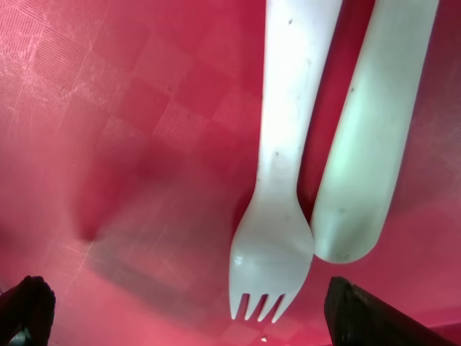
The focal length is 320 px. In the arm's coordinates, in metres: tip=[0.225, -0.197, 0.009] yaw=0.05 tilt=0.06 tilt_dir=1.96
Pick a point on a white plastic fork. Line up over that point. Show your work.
White plastic fork: pixel (277, 189)
Where the gripper would land: (188, 254)
Offset right in the picture ≈ 0.026 m
Offset up in the picture ≈ 0.030 m
Picture right, in the arm's axes = (cos(yaw), sin(yaw)) = (cos(0.05), sin(0.05)) = (0.999, 0.050)
Picture up, in the arm's axes = (-sin(yaw), cos(yaw)) = (-0.050, 0.999)
Move = offset right × picture right + offset up × picture up = 0.026 × (0.999, 0.050) + 0.030 × (-0.050, 0.999) = (0.024, 0.031) m
Goal = tip + move = (0.225, -0.197) + (0.024, 0.031) = (0.249, -0.166) m
Distance to move = √(0.024² + 0.031²) = 0.039 m
Lined up already (within 0.02 m)? 0.039 ≥ 0.02, so no
